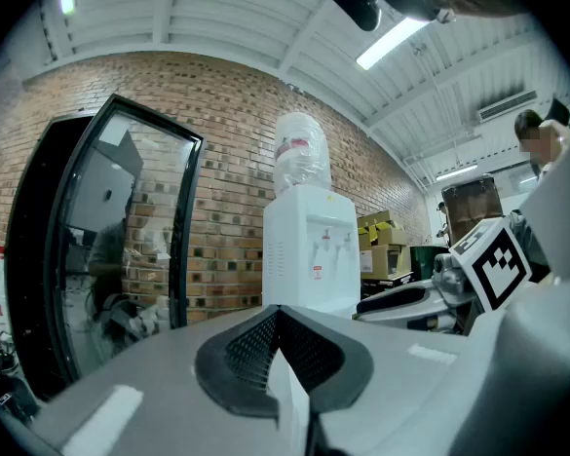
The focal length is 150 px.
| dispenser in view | yes |
